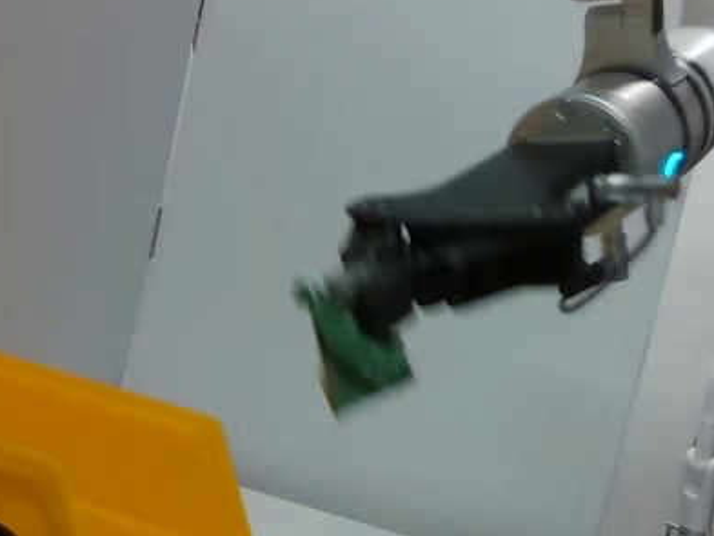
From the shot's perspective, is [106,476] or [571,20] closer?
[106,476]

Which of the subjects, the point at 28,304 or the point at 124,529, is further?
the point at 28,304

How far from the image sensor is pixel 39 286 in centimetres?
75.7

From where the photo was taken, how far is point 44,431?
0.552 metres

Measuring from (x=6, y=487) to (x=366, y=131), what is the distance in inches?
20.70

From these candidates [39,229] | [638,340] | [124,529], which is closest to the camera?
[124,529]

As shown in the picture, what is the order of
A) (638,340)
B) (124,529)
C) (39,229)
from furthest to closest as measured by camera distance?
1. (638,340)
2. (39,229)
3. (124,529)

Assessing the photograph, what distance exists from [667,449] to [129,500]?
209.9 centimetres

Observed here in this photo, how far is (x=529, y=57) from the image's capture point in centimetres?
85.7

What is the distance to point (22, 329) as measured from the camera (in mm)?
748

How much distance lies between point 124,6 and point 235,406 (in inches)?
12.90

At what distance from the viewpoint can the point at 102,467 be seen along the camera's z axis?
54.2 cm

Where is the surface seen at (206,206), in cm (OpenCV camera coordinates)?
(-12.4, -5.1, 90.9)

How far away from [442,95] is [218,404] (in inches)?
12.11

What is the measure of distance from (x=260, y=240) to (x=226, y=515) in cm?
40.0

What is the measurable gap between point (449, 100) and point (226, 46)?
0.617 ft

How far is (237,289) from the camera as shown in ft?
2.966

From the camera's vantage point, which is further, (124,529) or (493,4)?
(493,4)

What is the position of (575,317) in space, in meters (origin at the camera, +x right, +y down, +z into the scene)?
(0.165, 0.038, 0.848)

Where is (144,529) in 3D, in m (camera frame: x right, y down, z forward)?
(-0.104, 0.128, 0.532)

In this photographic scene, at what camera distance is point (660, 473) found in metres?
2.463

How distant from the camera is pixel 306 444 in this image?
89.2 cm

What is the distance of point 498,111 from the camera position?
86.1cm
